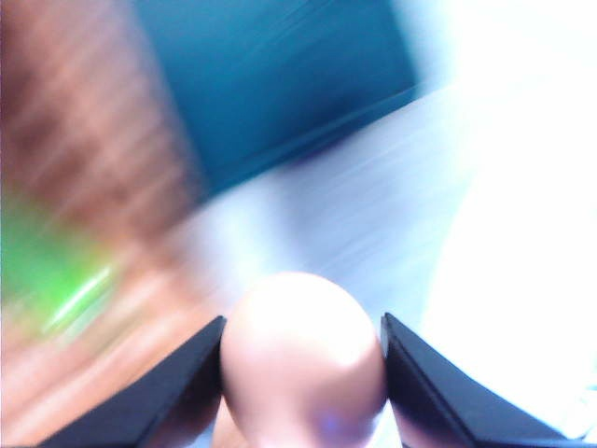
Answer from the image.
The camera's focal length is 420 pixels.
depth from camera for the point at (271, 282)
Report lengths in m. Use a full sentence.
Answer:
Looking through the camera, the point at (271, 282) is about 0.11 m away.
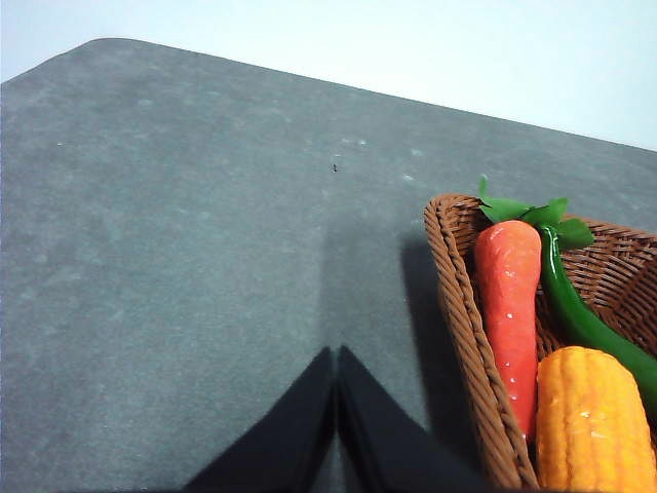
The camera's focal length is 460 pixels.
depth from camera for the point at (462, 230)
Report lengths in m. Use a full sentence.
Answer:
Looking through the camera, the point at (462, 230) is about 0.33 m away.
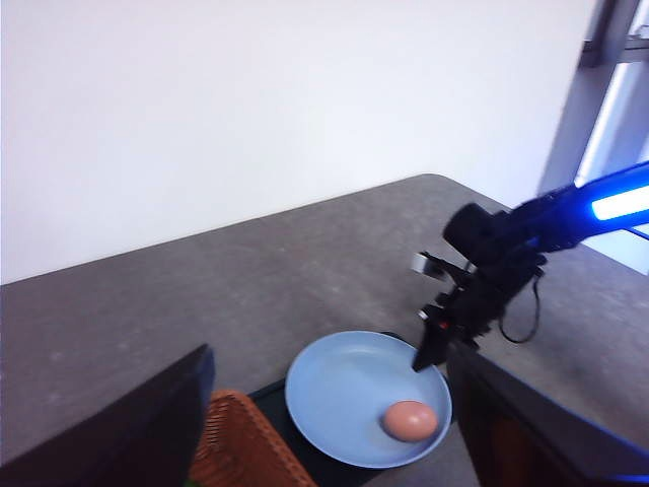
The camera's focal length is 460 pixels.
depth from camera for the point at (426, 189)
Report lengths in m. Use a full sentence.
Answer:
Looking through the camera, the point at (426, 189) is about 1.17 m away.
